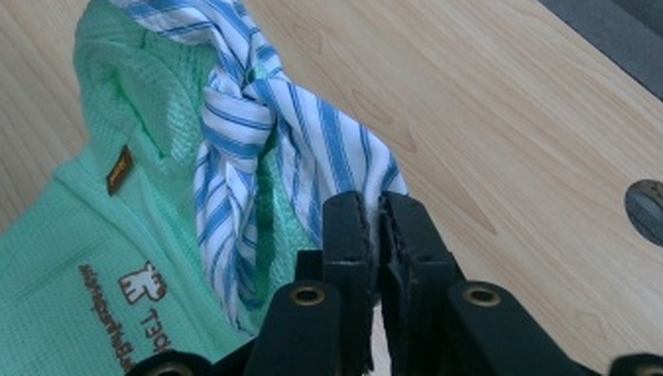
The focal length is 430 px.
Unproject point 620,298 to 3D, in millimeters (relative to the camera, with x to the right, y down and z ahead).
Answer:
(170, 65, 247)

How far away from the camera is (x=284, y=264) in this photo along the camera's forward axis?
0.11 meters

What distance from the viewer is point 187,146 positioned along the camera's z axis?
0.478 ft

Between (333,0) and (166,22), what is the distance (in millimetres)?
250

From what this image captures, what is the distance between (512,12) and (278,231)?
1.057ft

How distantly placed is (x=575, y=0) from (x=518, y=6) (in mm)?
1048

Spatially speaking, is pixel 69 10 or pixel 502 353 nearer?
pixel 502 353

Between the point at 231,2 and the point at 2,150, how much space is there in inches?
8.76

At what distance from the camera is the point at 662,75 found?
3.554ft

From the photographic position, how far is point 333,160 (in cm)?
9.0

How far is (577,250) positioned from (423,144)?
0.11m

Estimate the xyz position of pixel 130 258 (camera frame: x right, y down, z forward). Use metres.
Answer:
(-0.106, 0.038, 0.224)

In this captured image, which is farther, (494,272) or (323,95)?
(323,95)

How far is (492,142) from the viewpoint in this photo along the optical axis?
285 millimetres

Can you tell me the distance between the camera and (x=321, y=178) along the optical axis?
0.306 feet

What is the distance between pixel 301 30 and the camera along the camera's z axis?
311 mm

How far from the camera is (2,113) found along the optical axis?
25.9cm

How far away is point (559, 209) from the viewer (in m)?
0.27

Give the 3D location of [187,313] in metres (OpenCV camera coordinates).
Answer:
(-0.073, 0.064, 0.215)

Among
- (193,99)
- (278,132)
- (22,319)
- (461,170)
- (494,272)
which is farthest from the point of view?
(461,170)

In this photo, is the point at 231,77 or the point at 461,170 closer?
the point at 231,77

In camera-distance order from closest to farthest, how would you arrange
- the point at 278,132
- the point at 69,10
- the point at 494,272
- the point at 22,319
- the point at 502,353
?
the point at 502,353 < the point at 278,132 < the point at 22,319 < the point at 494,272 < the point at 69,10

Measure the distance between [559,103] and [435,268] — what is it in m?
0.28
